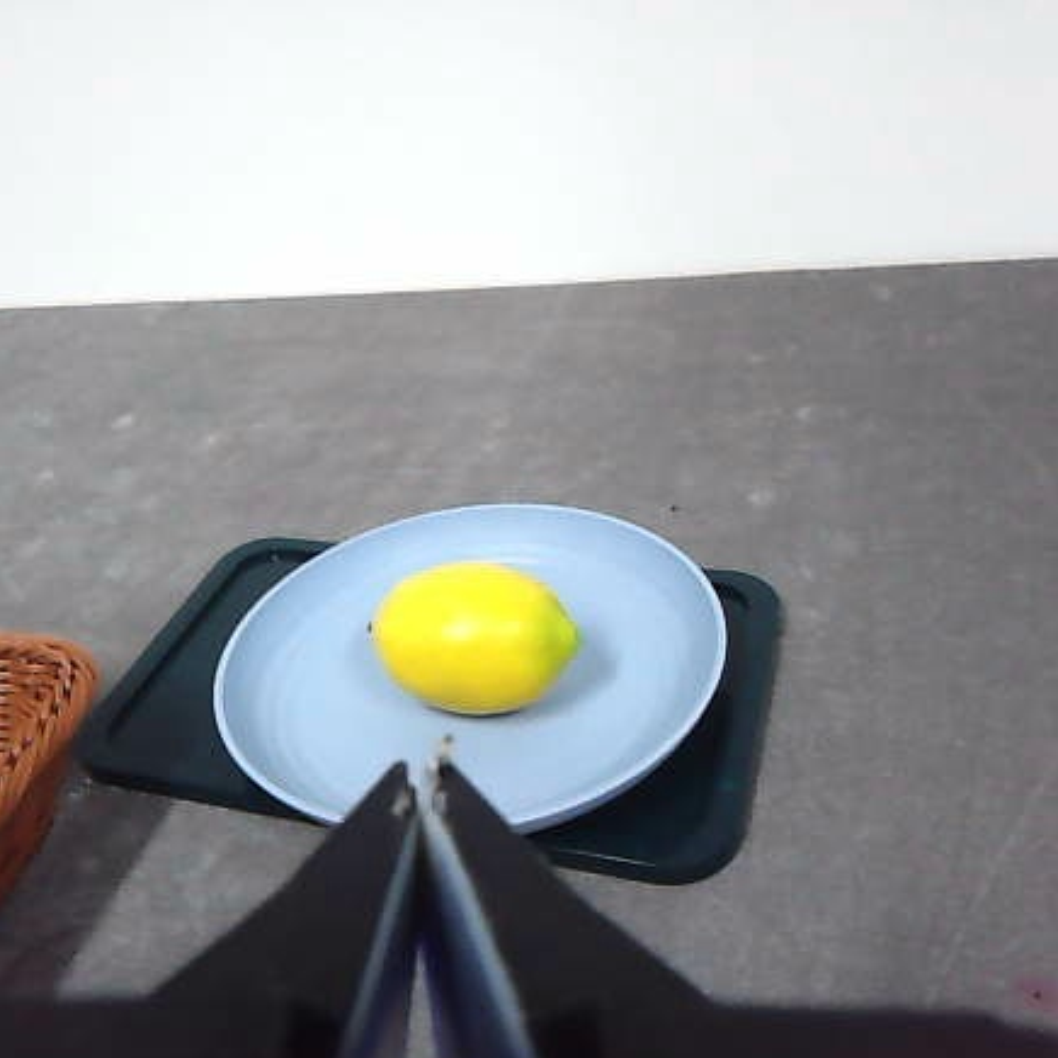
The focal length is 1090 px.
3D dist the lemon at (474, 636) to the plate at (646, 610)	9.2 cm
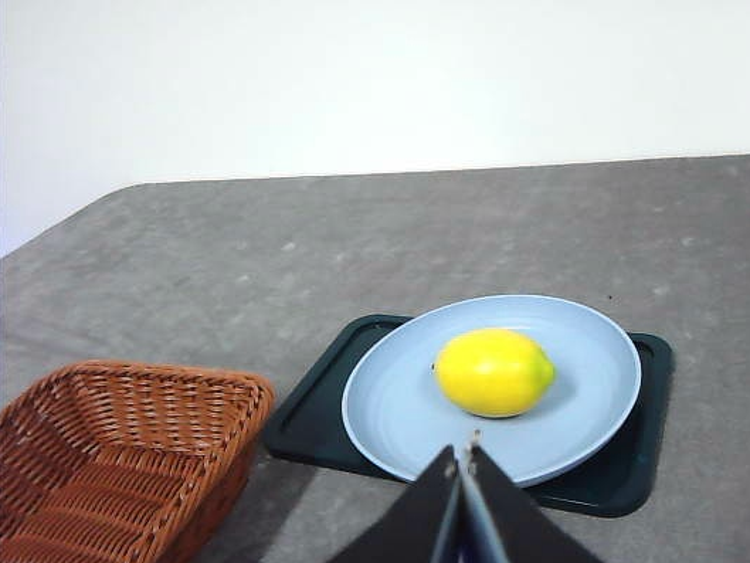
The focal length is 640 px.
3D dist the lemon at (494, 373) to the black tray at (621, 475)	9.4 cm
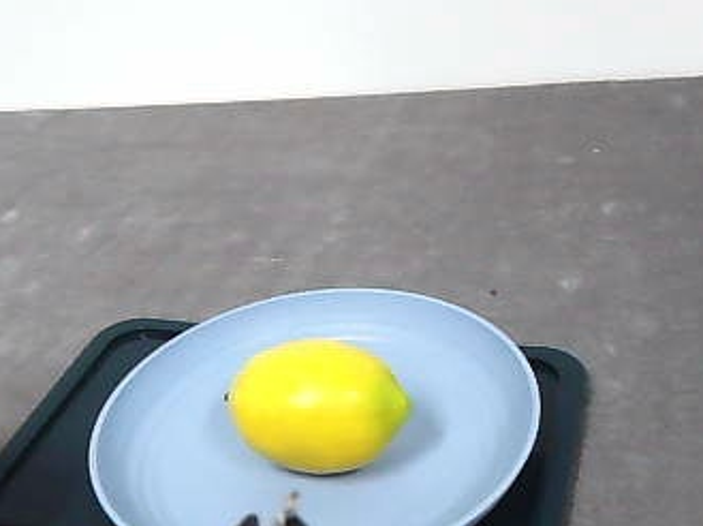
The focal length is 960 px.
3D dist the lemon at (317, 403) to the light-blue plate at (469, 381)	9.2 cm
